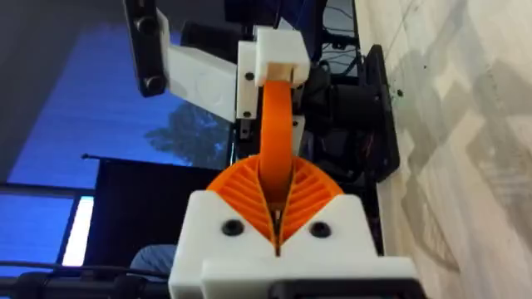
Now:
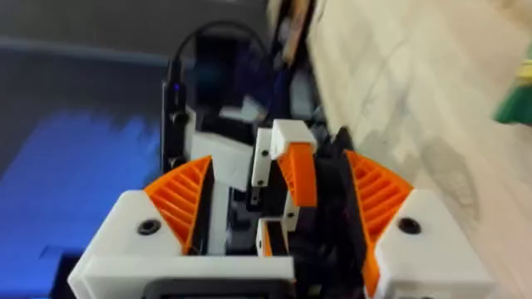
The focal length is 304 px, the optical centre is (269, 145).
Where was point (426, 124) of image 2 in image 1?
[489, 41]
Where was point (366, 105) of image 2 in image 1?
[409, 15]
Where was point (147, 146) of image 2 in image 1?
hidden
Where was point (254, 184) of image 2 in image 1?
[240, 116]
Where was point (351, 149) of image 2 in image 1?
[382, 74]
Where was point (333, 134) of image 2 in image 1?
[363, 53]
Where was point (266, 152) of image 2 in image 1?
[252, 75]
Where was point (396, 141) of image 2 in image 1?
[440, 65]
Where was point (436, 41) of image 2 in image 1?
out of view
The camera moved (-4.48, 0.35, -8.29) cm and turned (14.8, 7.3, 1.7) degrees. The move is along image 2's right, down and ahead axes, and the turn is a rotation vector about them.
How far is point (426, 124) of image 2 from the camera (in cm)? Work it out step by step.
Same point in image 1: (489, 41)
Lens distortion: small
With the camera's turn undone = (489, 41) rotated by (-14.8, -7.3, -1.7) degrees = (424, 123)
Parallax in x = 424 - 426 = -2 px, too small to triangulate
Estimated depth ~ 36.3 cm
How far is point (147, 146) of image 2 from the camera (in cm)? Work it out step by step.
Same point in image 1: hidden, so can't triangulate
Estimated depth ~ 270.0 cm
